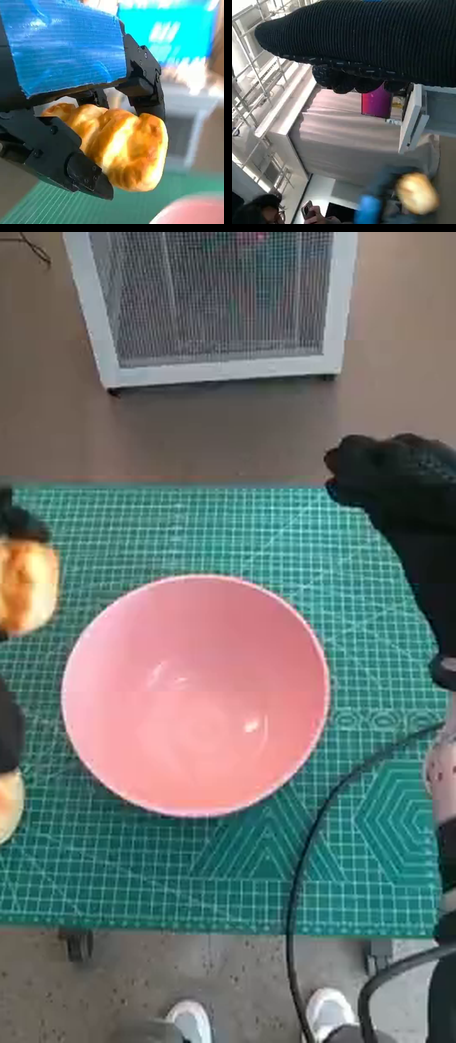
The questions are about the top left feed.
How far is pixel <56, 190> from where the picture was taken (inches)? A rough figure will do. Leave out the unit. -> 14
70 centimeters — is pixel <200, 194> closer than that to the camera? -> yes
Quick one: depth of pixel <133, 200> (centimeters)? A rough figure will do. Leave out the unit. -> 32
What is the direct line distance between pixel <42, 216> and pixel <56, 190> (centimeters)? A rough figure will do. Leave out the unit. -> 6
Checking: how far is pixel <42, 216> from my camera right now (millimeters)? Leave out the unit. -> 290
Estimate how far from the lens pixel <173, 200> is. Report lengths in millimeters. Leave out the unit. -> 330
